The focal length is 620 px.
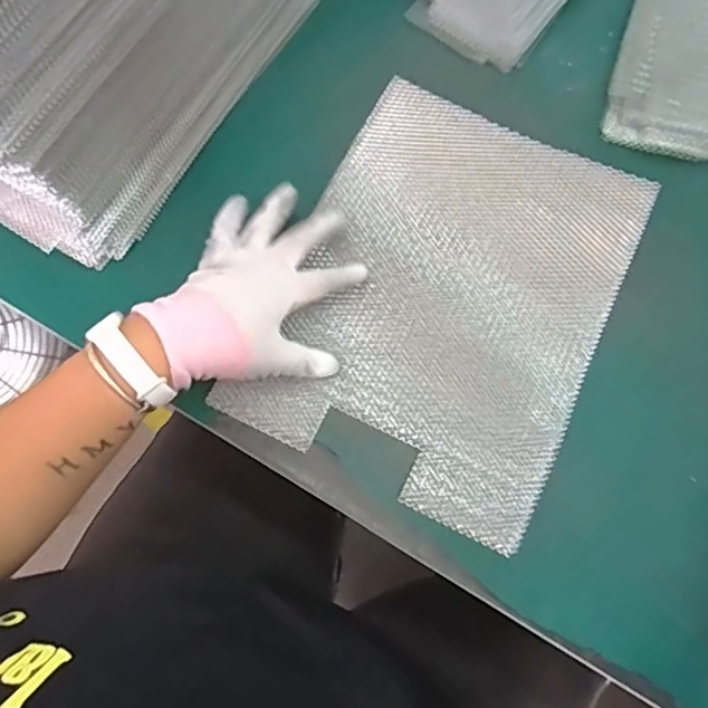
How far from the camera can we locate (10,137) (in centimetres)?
36.4

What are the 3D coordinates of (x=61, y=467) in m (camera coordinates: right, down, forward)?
(-0.181, 0.070, 0.387)

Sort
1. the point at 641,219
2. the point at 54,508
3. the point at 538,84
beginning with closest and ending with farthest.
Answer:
1. the point at 54,508
2. the point at 641,219
3. the point at 538,84

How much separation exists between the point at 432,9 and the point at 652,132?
0.223 m

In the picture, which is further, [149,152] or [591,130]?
[591,130]

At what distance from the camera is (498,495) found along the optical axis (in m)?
0.450

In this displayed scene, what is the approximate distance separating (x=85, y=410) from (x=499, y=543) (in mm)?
294

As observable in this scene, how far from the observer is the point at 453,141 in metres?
0.542

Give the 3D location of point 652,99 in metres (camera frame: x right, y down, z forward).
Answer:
(0.258, -0.220, 0.539)

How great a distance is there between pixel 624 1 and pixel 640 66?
0.094 metres

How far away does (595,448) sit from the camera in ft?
1.618

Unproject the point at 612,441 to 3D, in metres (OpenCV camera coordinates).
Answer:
(0.203, 0.069, 0.490)

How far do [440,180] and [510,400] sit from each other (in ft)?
0.650

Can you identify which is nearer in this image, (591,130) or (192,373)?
(192,373)

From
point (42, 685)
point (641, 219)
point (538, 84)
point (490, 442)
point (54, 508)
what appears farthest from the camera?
point (538, 84)

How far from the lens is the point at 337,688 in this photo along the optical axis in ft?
1.131

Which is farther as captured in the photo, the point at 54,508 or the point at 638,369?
the point at 638,369

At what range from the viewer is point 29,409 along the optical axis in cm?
38.9

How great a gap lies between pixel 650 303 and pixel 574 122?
0.177m

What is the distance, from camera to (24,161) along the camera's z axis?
0.383m

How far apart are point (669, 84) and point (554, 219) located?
0.164 meters

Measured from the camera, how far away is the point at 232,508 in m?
0.541

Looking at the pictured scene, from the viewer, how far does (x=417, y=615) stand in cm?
63.0
